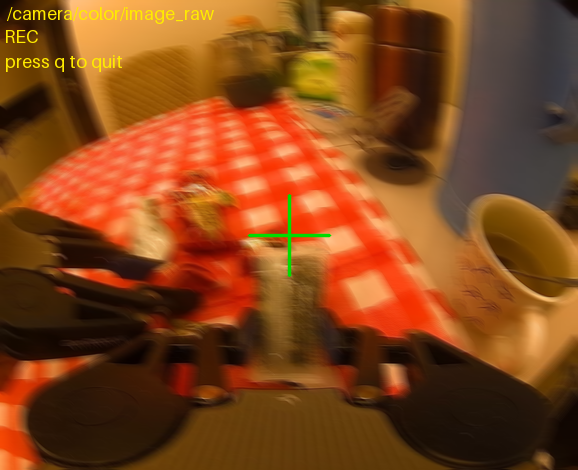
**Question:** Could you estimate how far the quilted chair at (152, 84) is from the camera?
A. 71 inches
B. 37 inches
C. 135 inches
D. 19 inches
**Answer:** B

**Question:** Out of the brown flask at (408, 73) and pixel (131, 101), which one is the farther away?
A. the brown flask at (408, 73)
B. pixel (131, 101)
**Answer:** B

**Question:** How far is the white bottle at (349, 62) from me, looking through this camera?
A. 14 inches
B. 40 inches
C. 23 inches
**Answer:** A

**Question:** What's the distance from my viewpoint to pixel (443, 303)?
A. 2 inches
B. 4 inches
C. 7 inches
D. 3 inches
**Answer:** C

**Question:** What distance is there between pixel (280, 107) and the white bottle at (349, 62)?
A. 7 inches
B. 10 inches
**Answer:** A

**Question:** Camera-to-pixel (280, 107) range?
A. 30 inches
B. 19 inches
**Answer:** B

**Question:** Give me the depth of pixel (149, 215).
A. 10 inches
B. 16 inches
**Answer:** A

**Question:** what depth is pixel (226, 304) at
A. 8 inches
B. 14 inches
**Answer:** A

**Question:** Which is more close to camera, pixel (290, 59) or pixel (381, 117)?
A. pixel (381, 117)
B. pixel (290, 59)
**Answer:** A

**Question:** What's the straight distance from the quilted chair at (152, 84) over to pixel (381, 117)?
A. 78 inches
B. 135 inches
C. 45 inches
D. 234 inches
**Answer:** C

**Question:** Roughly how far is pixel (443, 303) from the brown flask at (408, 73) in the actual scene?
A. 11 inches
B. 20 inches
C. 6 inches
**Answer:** A

